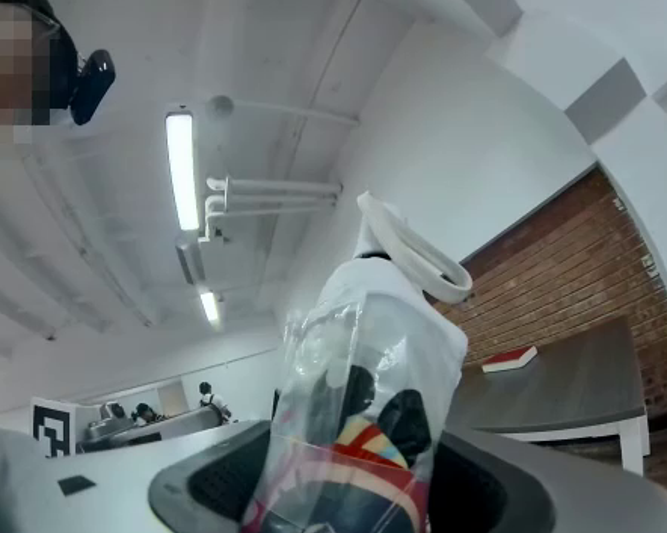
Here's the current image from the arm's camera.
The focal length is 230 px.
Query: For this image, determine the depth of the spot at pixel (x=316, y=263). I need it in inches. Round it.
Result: ~132 inches
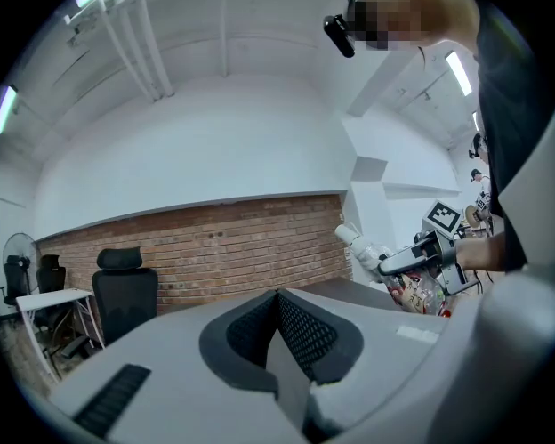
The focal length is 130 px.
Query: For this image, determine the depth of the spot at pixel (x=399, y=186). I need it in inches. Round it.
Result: ~53 inches
